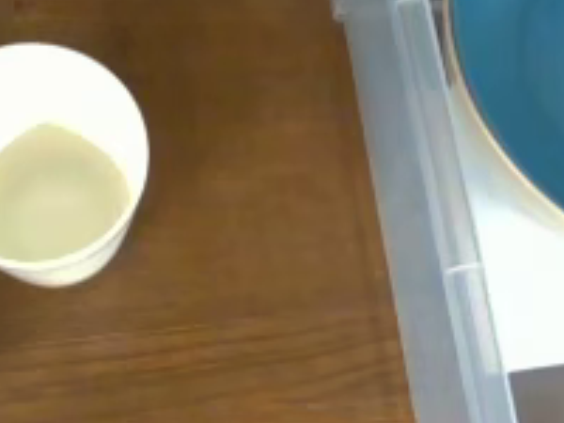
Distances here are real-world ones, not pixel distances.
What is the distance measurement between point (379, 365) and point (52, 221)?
0.145m

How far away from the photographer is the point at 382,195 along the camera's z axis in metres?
0.387

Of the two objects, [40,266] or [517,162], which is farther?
[517,162]

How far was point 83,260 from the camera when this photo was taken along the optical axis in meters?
0.301

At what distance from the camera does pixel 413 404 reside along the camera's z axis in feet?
1.222

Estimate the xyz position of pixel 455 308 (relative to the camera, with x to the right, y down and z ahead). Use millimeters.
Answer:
(46, 26, 249)

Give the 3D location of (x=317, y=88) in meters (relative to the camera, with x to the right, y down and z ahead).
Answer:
(0.015, -0.054, 0.407)

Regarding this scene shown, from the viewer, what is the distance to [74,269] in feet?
1.023

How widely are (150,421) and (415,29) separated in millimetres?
185

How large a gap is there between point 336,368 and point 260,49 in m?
0.144

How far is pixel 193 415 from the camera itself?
360mm

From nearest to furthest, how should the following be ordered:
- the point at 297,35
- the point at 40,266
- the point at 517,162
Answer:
the point at 40,266 → the point at 517,162 → the point at 297,35

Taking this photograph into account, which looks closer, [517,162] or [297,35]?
[517,162]

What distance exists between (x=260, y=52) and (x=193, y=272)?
0.105 m

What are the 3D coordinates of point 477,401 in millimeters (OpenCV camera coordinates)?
(50, 49, 242)

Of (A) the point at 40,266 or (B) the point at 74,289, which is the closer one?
(A) the point at 40,266

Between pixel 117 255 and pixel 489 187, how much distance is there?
0.161 m

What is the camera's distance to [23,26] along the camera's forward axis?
0.397 meters

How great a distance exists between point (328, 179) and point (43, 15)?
0.145m

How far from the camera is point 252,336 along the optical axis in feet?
1.220

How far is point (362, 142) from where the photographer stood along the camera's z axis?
40.2 centimetres

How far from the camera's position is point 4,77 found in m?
0.311

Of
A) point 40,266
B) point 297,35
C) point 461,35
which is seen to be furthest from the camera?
point 297,35
